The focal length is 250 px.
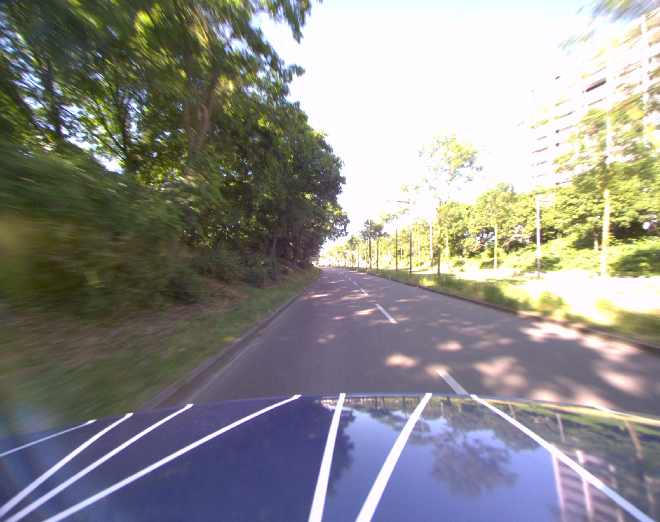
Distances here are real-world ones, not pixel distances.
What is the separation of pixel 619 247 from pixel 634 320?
2910cm

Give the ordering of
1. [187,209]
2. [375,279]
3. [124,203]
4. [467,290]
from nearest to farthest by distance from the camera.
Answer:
[124,203] → [187,209] → [467,290] → [375,279]

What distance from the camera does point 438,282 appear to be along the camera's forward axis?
13.8m

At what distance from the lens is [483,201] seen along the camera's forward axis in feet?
76.1

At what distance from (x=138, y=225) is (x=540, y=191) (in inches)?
2011

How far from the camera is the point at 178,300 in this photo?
22.2 ft

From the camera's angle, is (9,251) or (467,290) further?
(467,290)

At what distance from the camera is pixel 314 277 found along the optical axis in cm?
2525

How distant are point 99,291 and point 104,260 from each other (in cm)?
53

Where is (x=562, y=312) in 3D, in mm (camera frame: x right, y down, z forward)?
(5725, 1267, 5937)

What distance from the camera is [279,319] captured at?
8082 millimetres

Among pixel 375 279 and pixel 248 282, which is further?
pixel 375 279

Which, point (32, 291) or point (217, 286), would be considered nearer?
point (32, 291)

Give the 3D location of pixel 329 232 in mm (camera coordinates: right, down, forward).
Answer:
(48, -4048, 37163)

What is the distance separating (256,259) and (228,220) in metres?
4.64

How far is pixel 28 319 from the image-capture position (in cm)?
421

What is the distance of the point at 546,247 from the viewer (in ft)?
106

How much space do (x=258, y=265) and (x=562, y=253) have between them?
111 ft

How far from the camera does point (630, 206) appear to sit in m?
21.7

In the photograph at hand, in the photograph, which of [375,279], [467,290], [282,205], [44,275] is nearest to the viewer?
[44,275]

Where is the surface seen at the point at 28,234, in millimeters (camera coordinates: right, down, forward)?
(-4412, -385, 3998)

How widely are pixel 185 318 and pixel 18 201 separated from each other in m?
3.49

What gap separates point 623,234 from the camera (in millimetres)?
25453
